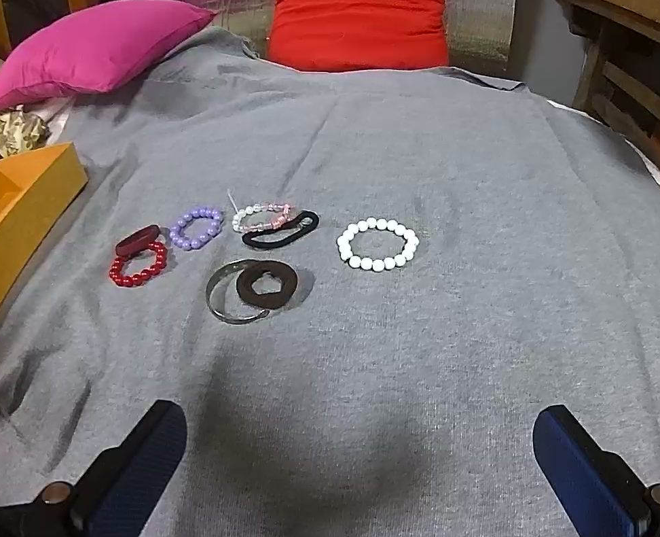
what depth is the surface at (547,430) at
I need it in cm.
9.2 centimeters.

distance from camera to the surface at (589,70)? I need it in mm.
862 millimeters.

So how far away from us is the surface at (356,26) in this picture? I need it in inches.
30.9 inches.

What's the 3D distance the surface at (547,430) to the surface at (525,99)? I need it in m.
0.664 meters.

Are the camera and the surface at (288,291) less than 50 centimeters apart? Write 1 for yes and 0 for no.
1

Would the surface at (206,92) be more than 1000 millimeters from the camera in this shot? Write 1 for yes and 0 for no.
0

